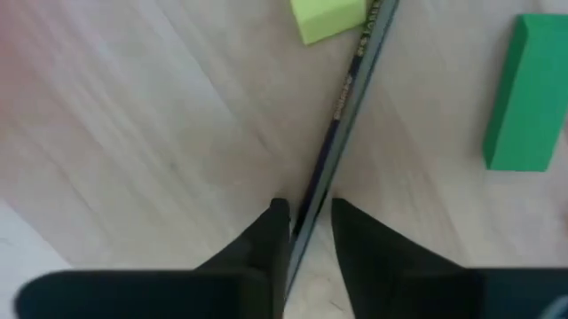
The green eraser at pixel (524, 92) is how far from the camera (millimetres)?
80 mm.

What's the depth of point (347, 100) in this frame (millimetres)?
85 mm.

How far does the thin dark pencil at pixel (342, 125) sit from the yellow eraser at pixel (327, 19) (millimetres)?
30 mm.

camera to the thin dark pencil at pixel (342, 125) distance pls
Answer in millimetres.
87 mm.

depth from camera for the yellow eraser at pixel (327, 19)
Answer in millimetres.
76 mm.

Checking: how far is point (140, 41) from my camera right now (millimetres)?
80 mm.

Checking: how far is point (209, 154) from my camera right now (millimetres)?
91 mm.

